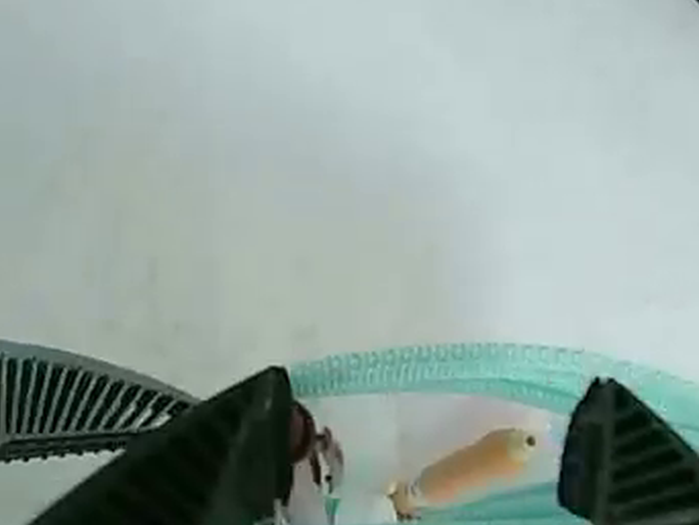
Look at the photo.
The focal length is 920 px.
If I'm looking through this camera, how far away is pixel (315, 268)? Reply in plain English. The camera is 367 mm from pixel (315, 268).
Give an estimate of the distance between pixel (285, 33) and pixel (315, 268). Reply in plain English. 107 mm
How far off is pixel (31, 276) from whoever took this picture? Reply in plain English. I'd say 341 mm.
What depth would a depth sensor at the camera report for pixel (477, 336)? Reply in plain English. Approximately 374 mm.
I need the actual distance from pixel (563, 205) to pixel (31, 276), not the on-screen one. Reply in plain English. I get 222 mm.
